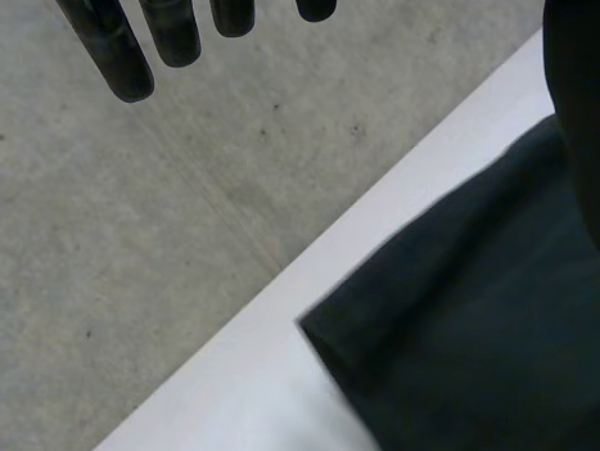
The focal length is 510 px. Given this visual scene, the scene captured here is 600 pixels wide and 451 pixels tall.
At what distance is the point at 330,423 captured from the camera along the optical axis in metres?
0.319

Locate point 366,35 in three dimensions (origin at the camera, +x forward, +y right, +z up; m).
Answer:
(0.708, 0.095, 0.272)

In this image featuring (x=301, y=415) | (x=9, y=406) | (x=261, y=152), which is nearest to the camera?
(x=301, y=415)

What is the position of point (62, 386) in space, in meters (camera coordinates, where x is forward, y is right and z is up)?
(0.564, -0.257, -0.174)

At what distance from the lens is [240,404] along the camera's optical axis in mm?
423

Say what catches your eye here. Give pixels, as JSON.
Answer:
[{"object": "cloth", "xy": [536, 387]}]

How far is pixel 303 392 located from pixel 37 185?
378 mm

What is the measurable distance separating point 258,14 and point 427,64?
0.266 metres

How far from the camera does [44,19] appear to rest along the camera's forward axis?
1.834ft

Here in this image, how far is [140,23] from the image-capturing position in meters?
0.592

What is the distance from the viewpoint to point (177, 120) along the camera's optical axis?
2.006 feet

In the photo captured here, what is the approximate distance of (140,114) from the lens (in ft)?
1.953

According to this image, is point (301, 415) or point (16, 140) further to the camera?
point (16, 140)

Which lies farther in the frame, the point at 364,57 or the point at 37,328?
the point at 364,57

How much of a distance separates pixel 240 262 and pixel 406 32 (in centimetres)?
41.7

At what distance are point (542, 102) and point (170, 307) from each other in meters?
0.481

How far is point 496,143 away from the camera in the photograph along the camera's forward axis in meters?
0.515

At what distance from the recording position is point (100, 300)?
579 mm
